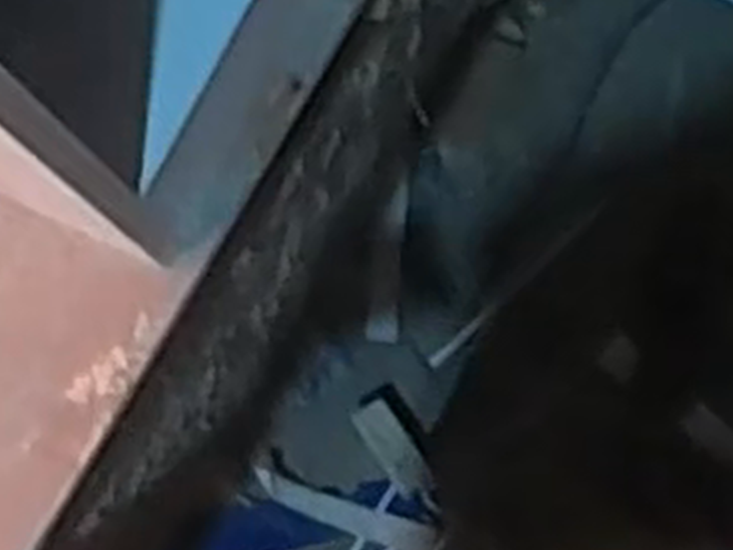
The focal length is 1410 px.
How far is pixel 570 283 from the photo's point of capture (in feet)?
5.050

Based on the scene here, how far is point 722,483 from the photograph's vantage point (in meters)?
1.460

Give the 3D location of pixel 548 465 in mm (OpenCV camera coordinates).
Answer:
(195, 204, 1506)

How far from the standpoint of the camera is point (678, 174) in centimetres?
154.6

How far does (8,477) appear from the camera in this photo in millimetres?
750

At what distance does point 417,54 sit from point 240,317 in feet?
0.732

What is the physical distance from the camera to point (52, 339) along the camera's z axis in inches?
30.08

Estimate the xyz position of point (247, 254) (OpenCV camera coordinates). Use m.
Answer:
(-0.070, -0.012, 0.910)

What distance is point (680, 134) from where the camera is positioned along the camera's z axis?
1.551 metres

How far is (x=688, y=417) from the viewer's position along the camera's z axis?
1.490m

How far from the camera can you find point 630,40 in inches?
61.96

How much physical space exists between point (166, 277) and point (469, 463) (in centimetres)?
80.5

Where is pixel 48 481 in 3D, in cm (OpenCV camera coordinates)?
(-15.7, 10.5, 74.7)

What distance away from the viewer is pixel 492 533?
59.09 inches

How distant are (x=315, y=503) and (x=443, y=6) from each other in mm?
694
